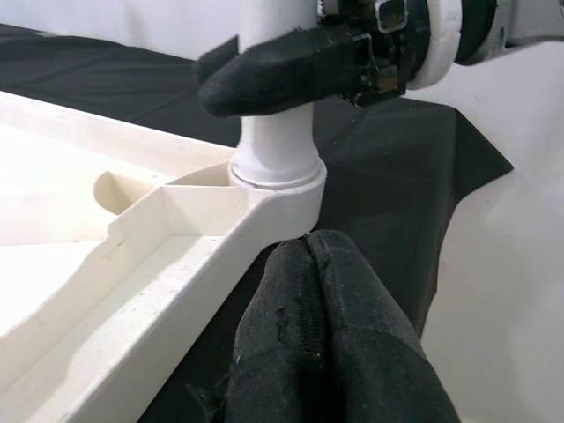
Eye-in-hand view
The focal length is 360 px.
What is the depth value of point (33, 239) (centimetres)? 21.9 centimetres
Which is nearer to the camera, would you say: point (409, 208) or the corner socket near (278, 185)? The corner socket near (278, 185)
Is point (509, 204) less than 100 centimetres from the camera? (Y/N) Y
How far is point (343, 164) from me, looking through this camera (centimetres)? 33.9 centimetres
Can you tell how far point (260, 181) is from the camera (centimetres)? 21.9 centimetres
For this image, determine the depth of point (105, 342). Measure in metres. 0.168 metres
